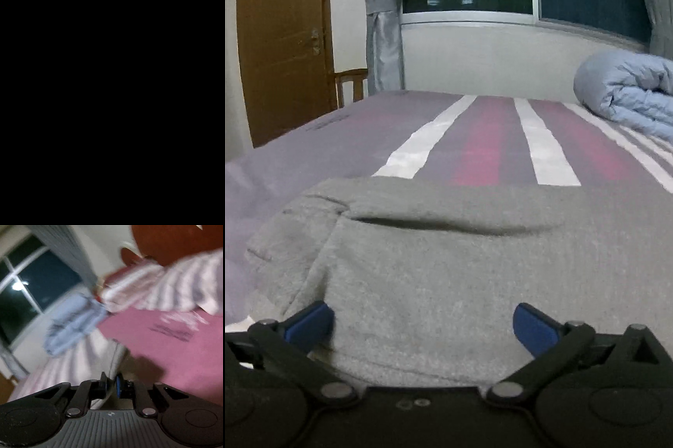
Please give distance of the brown door at (286, 52) from the point at (434, 14). I need it in mm. A rough figure will do. Answer in JSON.
Answer: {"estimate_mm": 978}
Between the point at (309, 113) and the point at (390, 333), which is at greater depth? Answer in JSON.
Answer: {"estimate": "point at (309, 113)"}
the camera and the brown door at (286, 52) less than 1100 mm apart? Answer in JSON.
Answer: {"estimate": false}
Compare the striped bed sheet at (492, 141) with the point at (434, 14): which one is closer to the camera? Answer in JSON.
Answer: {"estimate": "striped bed sheet at (492, 141)"}
How far does the point at (432, 277) lie from the point of view of this shot? I need it in mm. A rough figure will do. Answer in JSON.
Answer: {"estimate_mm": 164}
How far does the point at (302, 313) lie from the point of view of this shot? I need it in mm. A rough figure will do. Answer in JSON.
Answer: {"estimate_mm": 105}
